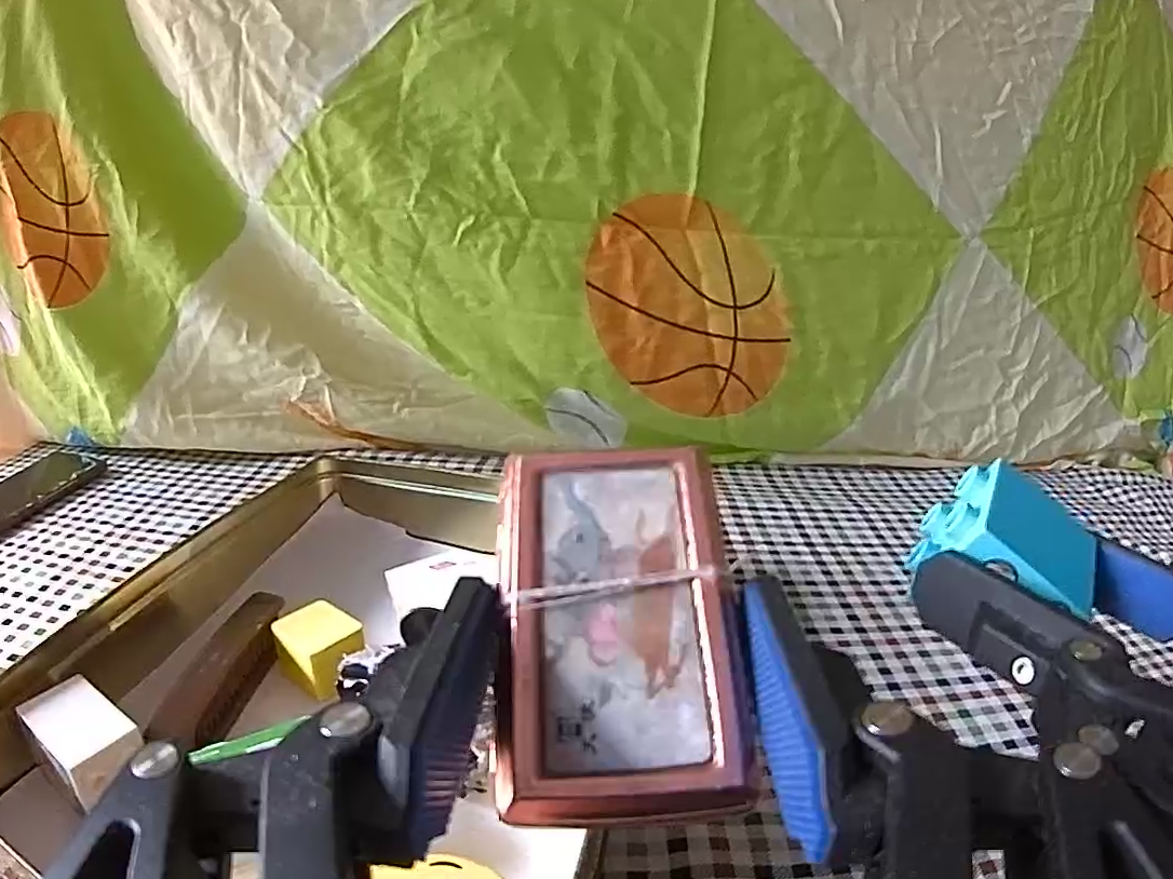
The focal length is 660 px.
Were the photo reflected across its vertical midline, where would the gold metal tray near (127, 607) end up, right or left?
Right
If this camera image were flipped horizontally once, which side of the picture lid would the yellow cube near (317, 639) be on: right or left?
Right
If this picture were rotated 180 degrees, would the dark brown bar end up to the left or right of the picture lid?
Right
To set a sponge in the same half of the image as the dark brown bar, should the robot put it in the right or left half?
Left
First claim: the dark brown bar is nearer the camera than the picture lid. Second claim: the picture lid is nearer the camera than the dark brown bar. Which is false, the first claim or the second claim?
The first claim
